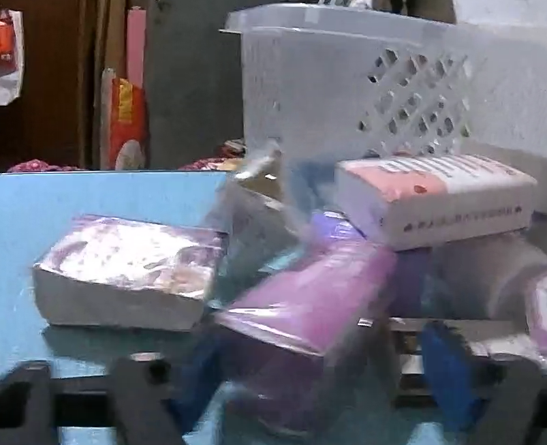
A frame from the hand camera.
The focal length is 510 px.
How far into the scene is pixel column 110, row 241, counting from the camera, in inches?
It's 7.7 in away.

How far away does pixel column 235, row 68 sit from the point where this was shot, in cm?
272.7 cm from the camera.

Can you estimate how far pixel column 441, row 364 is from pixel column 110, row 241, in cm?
About 13.5 cm, straight-line.

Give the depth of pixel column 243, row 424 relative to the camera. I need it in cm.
The depth is 14.7 cm.

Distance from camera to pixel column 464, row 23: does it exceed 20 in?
Yes

